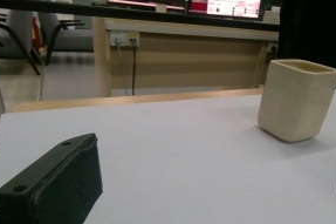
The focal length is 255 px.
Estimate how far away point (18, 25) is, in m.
2.783
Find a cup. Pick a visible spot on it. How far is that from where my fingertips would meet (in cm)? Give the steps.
Where the fingertips would meet: at (215, 145), depth ≈ 11.2 cm
Cup: at (297, 100), depth ≈ 34.9 cm
Forward = object depth − fingertip depth = 34.9 − 11.2 = 23.7 cm
Right of the fingertips ≈ 13.4 cm
Down from the fingertips ≈ -5.8 cm
Total distance = √(forward² + right² + down²) = √(23.7² + 13.4² + (-5.8)²) = 27.8 cm
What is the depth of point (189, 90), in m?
1.887
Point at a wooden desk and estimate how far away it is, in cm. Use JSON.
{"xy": [179, 58], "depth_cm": 173.2}
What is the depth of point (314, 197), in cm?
27.8
